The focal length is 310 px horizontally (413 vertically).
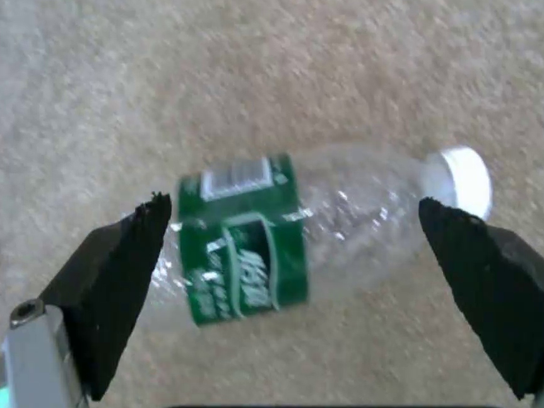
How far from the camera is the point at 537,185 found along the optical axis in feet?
0.573

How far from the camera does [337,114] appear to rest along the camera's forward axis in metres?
0.182

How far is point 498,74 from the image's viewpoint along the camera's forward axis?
6.85 inches

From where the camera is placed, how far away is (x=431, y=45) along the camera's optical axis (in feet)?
0.579

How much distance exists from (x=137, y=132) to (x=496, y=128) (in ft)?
0.703

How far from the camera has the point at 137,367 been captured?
7.76 inches

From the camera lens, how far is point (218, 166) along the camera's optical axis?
188mm

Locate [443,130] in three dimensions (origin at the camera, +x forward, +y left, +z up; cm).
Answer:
(17.7, -10.0, 3.2)

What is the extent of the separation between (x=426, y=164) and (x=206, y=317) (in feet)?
0.414

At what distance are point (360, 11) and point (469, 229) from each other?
12.4 centimetres

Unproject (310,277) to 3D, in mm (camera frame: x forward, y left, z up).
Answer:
(136, -17, -24)

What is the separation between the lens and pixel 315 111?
0.183 m

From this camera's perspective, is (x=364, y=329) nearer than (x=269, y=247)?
No

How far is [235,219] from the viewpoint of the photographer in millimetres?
129

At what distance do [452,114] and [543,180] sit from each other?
0.193ft

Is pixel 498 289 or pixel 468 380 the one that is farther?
pixel 468 380

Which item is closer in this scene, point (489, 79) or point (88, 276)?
point (88, 276)

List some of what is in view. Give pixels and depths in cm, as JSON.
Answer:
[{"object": "carpet", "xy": [284, 55], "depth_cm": 18.3}, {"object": "bottle", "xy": [297, 231], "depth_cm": 13.0}]
